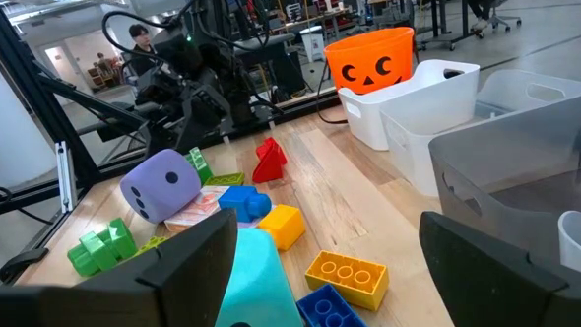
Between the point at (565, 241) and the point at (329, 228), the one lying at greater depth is the point at (329, 228).
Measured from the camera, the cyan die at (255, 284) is 0.200 m away.
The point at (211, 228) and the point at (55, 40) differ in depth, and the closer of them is the point at (211, 228).
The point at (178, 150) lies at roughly 0.470 m from the camera.
